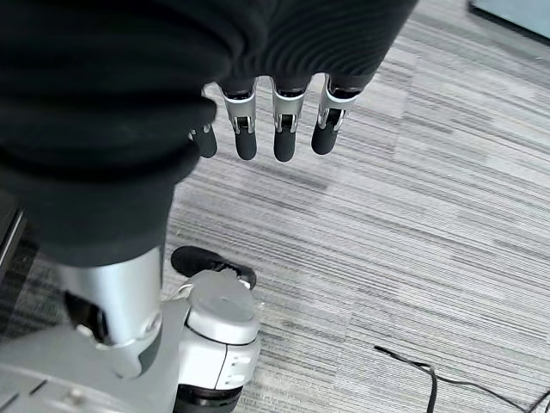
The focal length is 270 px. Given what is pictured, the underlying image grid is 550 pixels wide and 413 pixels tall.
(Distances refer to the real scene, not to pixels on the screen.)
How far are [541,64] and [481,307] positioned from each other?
637mm

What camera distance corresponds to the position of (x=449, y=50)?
658mm

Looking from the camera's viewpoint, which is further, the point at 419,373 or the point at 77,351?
the point at 419,373

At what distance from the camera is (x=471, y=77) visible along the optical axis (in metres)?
0.651

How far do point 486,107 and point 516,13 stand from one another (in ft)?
0.840

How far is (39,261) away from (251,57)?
0.680 meters

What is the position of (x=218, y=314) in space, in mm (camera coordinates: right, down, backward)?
(-41, 90, -259)

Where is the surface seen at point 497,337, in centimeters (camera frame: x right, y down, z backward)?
(50.6, 25.2, -57.9)

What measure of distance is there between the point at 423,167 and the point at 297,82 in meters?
0.622

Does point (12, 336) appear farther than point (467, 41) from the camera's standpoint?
No

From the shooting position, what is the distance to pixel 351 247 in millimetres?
584

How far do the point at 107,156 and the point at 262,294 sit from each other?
21.68 inches

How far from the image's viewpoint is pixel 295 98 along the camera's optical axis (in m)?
0.143

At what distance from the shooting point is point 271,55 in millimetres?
68

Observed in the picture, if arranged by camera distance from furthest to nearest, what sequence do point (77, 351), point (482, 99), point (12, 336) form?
point (482, 99)
point (12, 336)
point (77, 351)

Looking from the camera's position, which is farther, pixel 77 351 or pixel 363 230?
pixel 363 230

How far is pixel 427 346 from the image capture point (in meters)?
0.566

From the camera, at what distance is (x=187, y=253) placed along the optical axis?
0.560 meters

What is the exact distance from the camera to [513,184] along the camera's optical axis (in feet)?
2.042

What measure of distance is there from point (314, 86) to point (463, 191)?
41.4cm

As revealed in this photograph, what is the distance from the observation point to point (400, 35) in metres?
0.657

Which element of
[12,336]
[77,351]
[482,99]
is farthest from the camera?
[482,99]

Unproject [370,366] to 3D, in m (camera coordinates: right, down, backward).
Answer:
(0.224, 0.300, -0.558)
